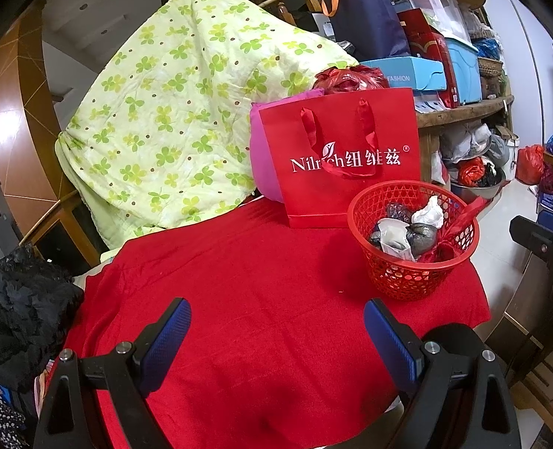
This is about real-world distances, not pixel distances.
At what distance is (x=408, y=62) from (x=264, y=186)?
0.676m

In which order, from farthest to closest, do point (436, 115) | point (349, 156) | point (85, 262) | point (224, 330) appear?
point (85, 262) → point (436, 115) → point (349, 156) → point (224, 330)

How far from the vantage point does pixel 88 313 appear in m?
0.556

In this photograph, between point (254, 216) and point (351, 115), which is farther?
point (254, 216)

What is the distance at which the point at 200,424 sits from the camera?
25.2 centimetres

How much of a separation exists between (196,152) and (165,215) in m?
0.356

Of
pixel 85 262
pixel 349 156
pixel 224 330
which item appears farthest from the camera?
pixel 85 262

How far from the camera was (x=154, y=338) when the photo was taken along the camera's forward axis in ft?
0.244

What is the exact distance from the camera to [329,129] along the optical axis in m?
0.461

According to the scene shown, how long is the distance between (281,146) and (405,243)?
1.257 feet

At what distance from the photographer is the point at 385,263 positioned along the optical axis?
31.3 centimetres

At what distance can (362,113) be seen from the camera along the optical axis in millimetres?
401

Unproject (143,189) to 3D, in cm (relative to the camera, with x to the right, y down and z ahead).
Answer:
(-65.0, -18.1, 97.3)

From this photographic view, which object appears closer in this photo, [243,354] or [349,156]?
[243,354]

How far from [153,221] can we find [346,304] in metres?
0.917

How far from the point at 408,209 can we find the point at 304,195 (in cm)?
27.3

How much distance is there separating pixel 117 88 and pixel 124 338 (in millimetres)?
1168

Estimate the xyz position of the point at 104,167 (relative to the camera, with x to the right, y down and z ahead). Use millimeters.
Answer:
(-875, -307, 894)

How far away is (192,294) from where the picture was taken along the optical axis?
0.549 metres

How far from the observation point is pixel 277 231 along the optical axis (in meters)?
0.660

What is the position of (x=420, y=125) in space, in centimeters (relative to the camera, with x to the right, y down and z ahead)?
(42.3, -29.9, 53.0)

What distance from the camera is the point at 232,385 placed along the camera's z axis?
0.307 metres

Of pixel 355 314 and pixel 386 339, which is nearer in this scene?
pixel 386 339
